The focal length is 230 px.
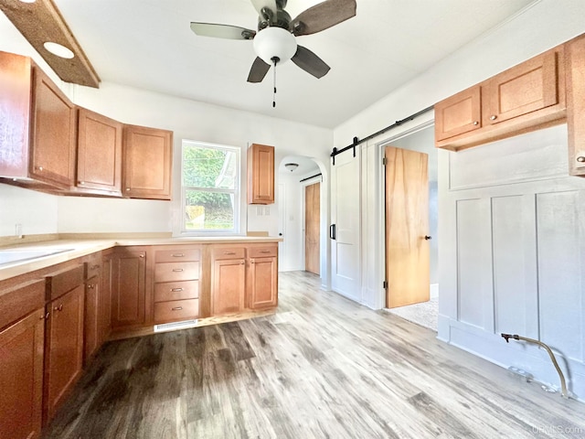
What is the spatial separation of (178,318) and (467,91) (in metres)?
3.50

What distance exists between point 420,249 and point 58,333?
3908mm

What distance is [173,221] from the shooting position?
302 centimetres

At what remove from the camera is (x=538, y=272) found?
1708 mm

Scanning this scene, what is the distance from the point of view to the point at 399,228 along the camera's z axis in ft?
10.9

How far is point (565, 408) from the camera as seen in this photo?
1431mm

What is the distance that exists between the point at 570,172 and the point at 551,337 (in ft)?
3.79

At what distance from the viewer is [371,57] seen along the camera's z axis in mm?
2299

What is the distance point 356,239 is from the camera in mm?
3486

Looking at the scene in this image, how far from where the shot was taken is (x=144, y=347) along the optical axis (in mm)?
2158

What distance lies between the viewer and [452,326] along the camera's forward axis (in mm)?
2232

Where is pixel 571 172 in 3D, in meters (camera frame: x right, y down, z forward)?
(1.64, -0.28, 1.37)

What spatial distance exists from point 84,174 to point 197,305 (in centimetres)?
172

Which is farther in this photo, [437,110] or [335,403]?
[437,110]

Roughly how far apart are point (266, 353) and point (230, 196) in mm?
2182

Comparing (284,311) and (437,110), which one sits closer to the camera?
(437,110)

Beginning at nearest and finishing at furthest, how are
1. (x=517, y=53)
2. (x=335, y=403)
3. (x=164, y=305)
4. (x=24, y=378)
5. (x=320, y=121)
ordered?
(x=24, y=378)
(x=335, y=403)
(x=517, y=53)
(x=164, y=305)
(x=320, y=121)

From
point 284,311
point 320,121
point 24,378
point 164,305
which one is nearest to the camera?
point 24,378

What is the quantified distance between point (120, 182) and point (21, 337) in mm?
1944

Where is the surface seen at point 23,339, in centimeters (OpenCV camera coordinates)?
(-118, 52, 101)

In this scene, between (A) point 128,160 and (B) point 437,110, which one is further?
(A) point 128,160

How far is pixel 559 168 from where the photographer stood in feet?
5.27

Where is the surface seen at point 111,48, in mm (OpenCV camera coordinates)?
(-1723, -1627, 2219)
